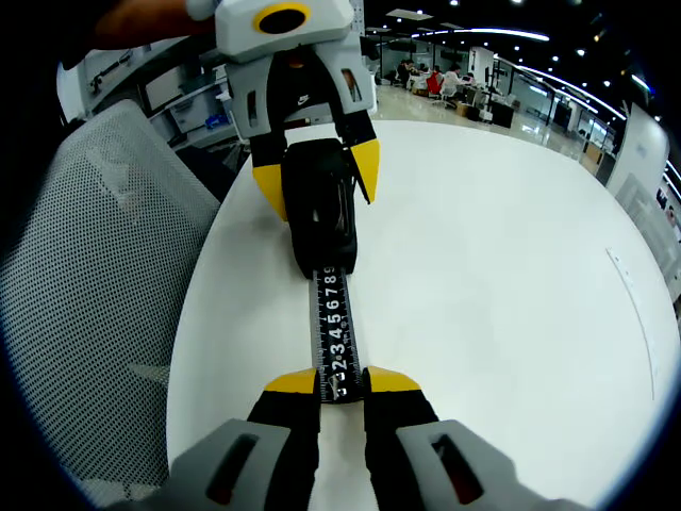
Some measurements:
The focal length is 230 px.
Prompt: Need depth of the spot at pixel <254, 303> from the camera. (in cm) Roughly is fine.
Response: 16 cm

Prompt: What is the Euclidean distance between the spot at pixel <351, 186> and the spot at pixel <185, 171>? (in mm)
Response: 223 mm

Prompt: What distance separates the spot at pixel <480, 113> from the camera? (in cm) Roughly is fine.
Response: 279 cm

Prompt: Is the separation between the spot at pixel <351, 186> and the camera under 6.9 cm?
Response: No

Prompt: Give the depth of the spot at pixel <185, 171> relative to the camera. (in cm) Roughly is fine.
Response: 21 cm

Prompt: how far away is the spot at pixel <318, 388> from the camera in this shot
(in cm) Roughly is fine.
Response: 9 cm

